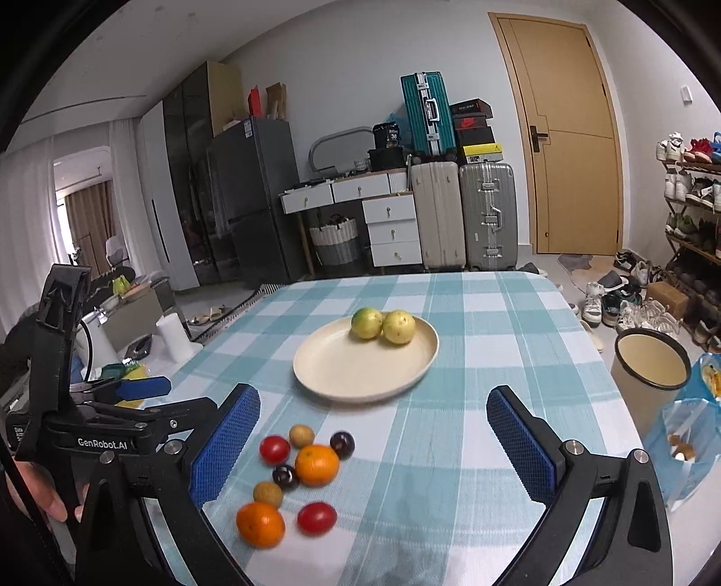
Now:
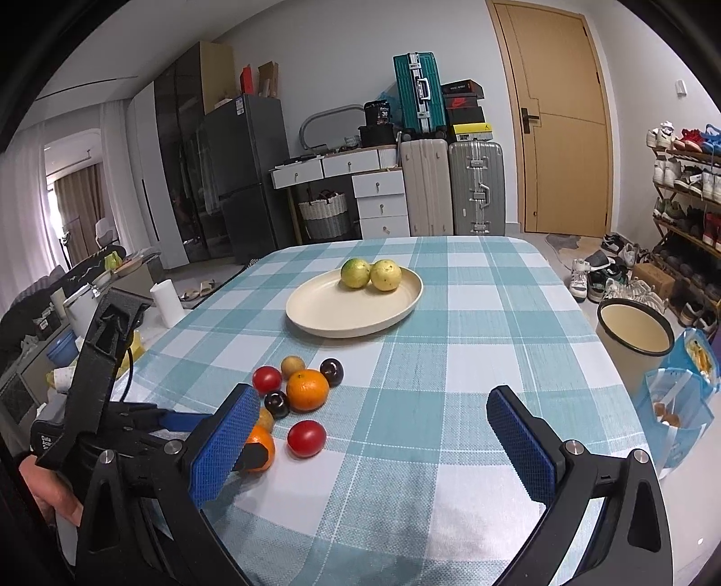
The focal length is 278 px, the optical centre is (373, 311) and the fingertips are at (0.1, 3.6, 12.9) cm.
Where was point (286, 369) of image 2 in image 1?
[295, 439]
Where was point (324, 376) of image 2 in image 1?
[334, 451]
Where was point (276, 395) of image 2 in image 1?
[284, 470]
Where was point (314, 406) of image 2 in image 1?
[324, 483]
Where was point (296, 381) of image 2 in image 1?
[305, 459]
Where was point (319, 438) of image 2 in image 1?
[329, 519]
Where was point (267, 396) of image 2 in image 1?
[276, 470]
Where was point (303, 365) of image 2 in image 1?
[312, 435]
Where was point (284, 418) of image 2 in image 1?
[294, 491]
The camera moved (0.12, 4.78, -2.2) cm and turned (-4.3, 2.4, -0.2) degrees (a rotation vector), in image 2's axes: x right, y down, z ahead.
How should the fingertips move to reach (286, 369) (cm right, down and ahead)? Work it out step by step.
Match in image 1: (295, 439)
Lens distortion: too large to triangulate
Depth ~ 27.7 cm
Right of the camera ~ -9.1 cm
Down from the camera ~ 6.0 cm
Offset = (right, down, depth) - fingertips = (-9.1, 6.0, 27.7) - (0.1, 3.6, 12.9) = (-9.2, 2.4, 14.8) cm
If I closed now, would that point be between the fingertips? no
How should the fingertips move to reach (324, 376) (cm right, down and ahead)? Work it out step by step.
Match in image 1: (334, 451)
Lens distortion: too large to triangulate
Depth ~ 26.5 cm
Right of the camera ~ -4.8 cm
Down from the camera ~ 6.4 cm
Offset = (right, down, depth) - fingertips = (-4.8, 6.4, 26.5) - (0.1, 3.6, 12.9) = (-4.9, 2.8, 13.6) cm
If I closed now, would that point be between the fingertips? no
